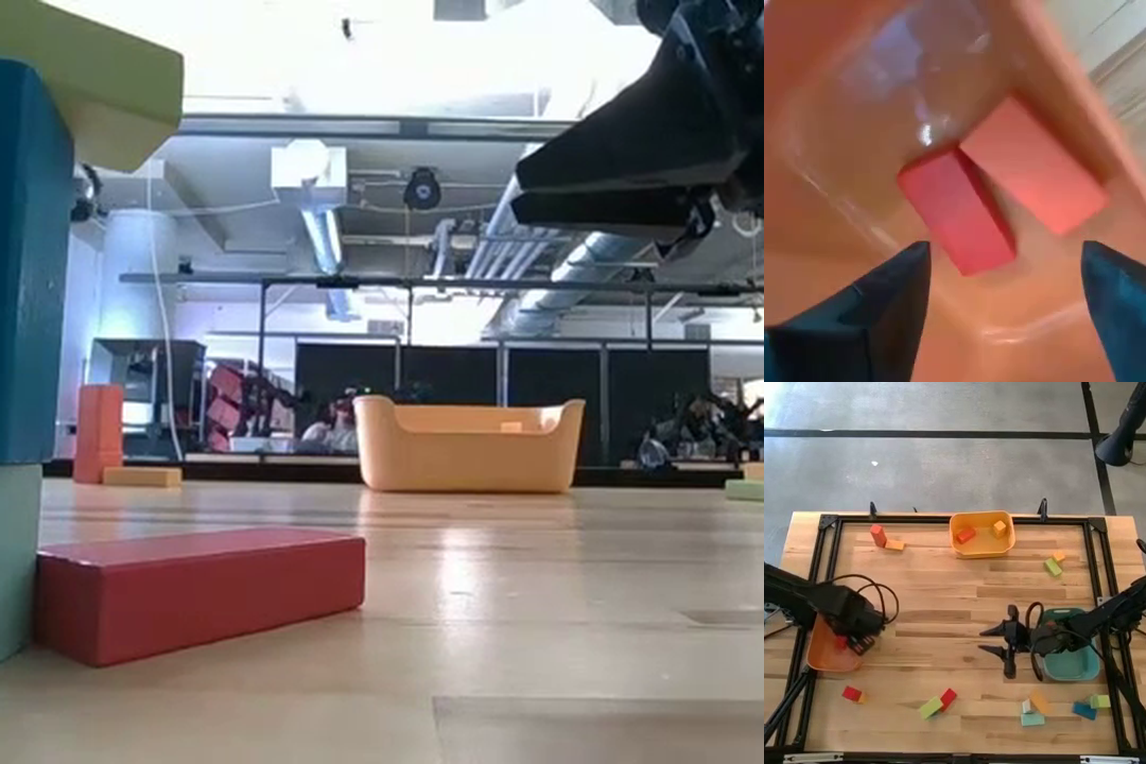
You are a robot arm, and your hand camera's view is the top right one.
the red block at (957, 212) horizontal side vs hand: Left
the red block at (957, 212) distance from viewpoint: 15.8 cm
